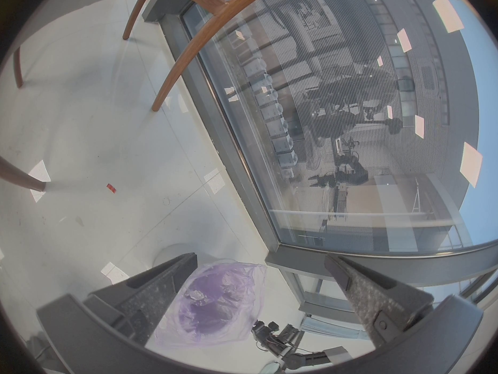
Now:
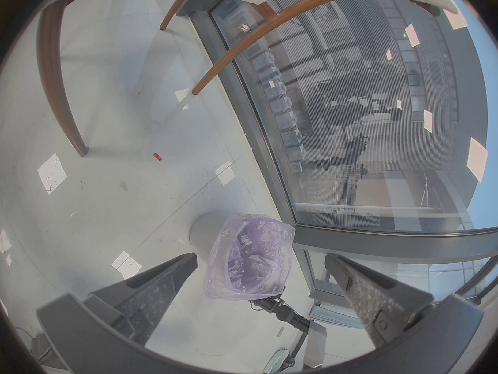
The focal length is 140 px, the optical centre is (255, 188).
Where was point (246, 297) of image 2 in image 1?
[206, 343]
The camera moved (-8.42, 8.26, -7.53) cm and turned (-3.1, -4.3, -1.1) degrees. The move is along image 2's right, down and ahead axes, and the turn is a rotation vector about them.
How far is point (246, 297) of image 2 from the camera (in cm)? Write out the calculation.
In image 1: (206, 343)
Lens distortion: too large to triangulate
Estimated depth ≈ 32.4 cm
